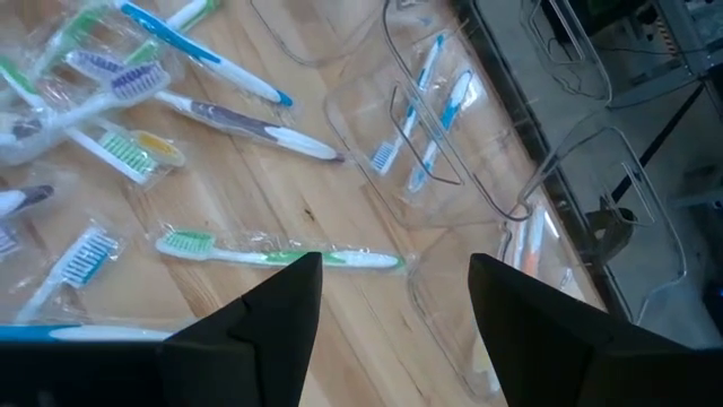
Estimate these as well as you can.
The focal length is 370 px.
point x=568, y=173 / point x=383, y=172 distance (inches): 10.3
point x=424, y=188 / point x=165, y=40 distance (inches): 9.2
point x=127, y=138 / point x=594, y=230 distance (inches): 19.2
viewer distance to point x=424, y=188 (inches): 13.5
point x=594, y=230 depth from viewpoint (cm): 44.7
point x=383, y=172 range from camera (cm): 31.9
